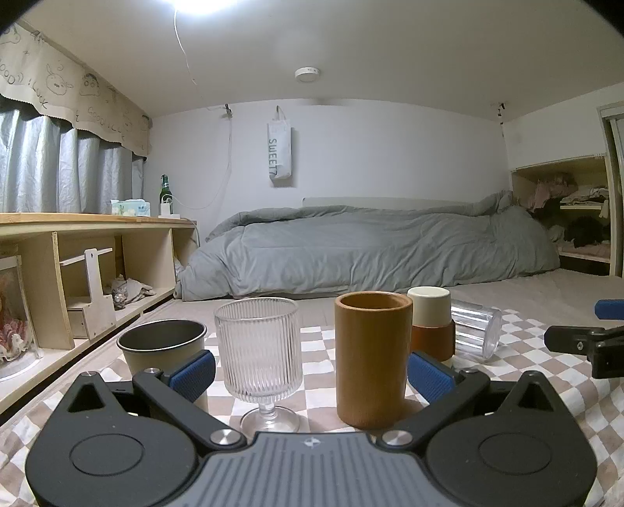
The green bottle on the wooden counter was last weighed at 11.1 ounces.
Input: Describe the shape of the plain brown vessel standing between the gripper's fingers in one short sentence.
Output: It is a tall, straight-sided cylinder.
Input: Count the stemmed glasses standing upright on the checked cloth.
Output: Just one
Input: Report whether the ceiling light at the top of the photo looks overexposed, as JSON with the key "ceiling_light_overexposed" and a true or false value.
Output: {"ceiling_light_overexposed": true}
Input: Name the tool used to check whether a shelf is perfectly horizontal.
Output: A spirit level
Input: Tell me how far into the scene pixel x=206, y=224 sits, measured from the camera. Measure in centimeters.
Output: about 141.6 centimeters
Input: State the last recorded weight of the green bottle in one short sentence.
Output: The green bottle last weighed 11.1 ounces.
